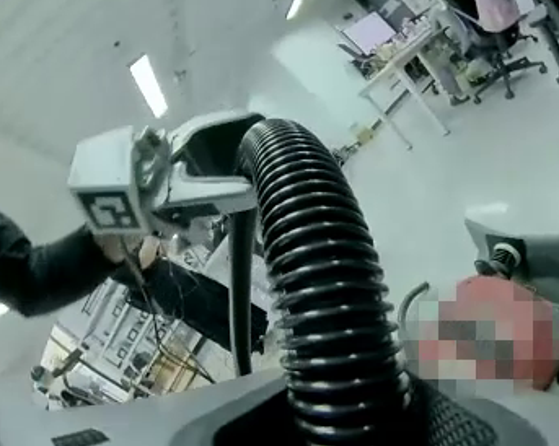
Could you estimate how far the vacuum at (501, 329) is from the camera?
8.9 in
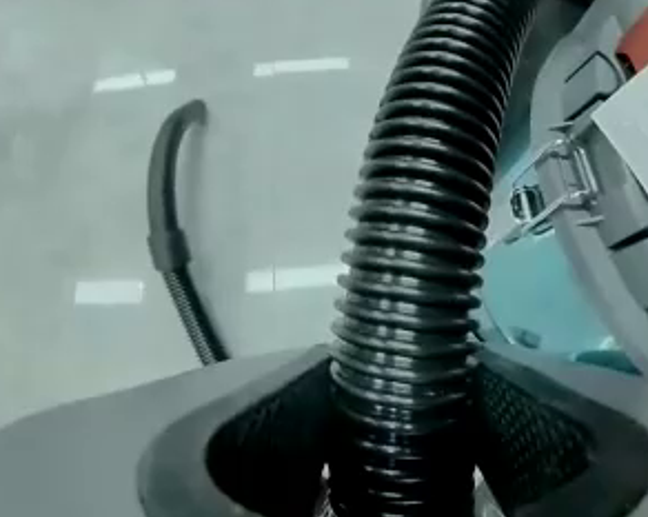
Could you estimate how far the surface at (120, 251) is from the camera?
19.8 in
